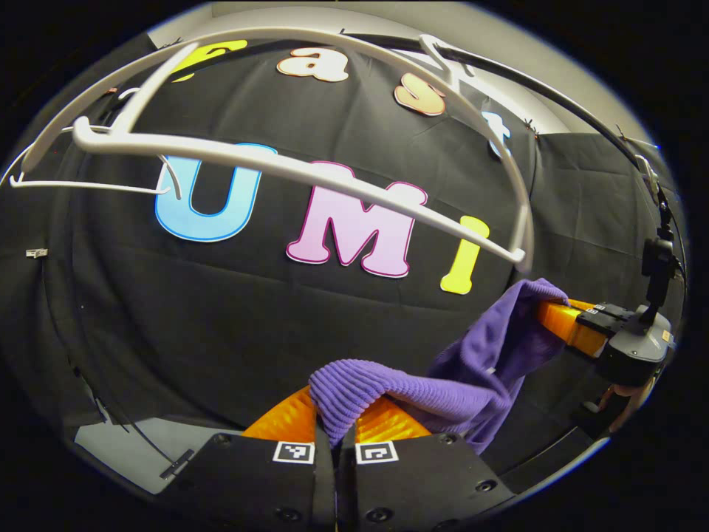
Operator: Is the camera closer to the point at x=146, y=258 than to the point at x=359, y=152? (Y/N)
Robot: Y
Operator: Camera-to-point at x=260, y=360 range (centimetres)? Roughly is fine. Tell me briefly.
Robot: 51 cm.
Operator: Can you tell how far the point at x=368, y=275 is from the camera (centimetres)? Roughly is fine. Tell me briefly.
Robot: It's 55 cm away.
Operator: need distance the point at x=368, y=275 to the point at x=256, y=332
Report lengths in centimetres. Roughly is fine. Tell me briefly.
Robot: Close to 31 cm.
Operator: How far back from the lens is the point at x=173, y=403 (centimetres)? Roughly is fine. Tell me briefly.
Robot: It's 47 cm away.
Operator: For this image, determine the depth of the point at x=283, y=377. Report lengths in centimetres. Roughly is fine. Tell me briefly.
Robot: Estimated at 53 cm.
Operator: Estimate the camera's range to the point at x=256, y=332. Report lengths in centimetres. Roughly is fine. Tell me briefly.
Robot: Close to 50 cm.
